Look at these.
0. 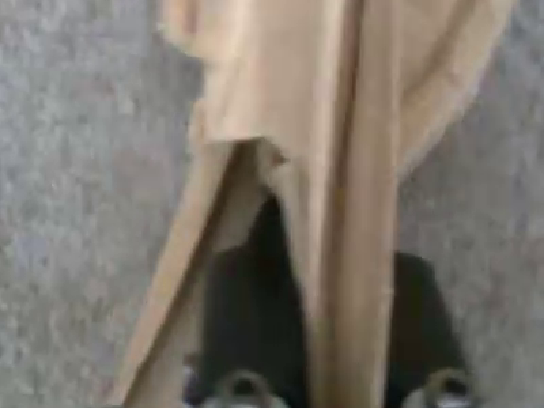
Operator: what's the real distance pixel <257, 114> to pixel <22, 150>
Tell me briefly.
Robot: About 5.8 centimetres.
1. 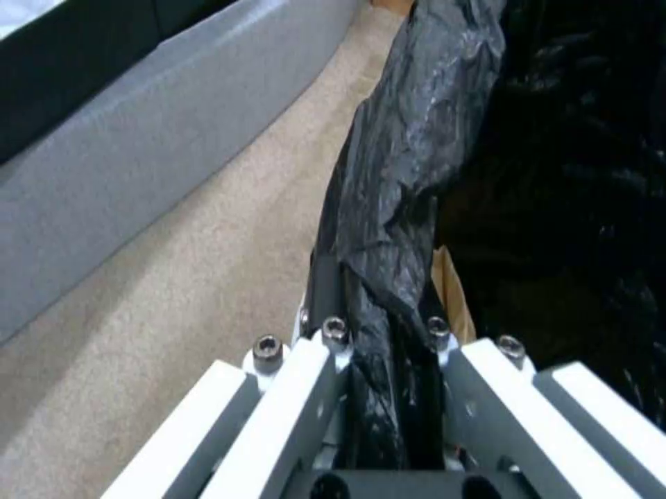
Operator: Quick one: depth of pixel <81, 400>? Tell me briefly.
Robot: 41.7 centimetres from the camera.
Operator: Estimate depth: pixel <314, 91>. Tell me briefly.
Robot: Depth: 76.5 centimetres.
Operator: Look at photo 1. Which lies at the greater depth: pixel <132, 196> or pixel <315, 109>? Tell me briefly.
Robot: Pixel <315, 109>, it's more distant.
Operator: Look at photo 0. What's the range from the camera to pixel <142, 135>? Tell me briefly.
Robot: It's 14.7 centimetres away.
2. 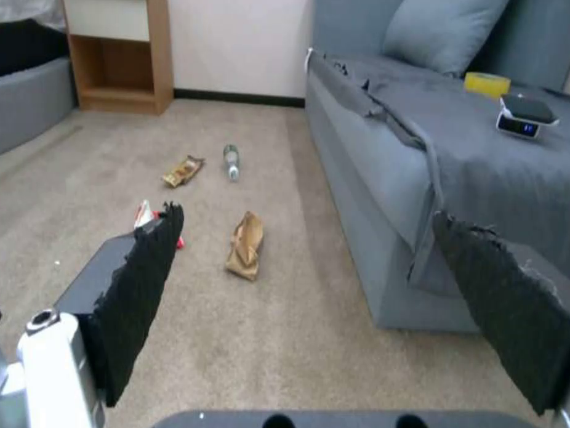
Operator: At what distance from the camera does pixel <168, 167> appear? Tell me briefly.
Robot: Roughly 114.0 centimetres.
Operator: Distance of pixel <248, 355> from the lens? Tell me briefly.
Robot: Around 56.8 centimetres.
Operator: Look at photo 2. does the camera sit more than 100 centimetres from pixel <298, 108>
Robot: Yes.
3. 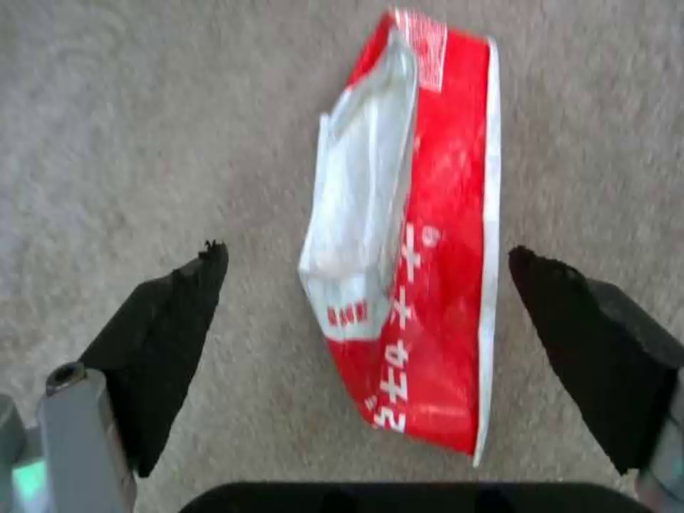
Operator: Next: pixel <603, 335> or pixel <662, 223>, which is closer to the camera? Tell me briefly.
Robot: I'd say pixel <603, 335>.
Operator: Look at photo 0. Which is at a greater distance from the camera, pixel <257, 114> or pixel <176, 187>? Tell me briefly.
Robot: The more distant is pixel <176, 187>.
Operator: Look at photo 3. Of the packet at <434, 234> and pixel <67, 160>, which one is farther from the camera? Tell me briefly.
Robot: Looks like pixel <67, 160>.
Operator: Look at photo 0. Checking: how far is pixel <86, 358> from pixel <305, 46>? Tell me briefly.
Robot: Straight line: 6.9 centimetres.
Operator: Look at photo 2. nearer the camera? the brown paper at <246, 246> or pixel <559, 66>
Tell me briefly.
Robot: Looks like the brown paper at <246, 246>.
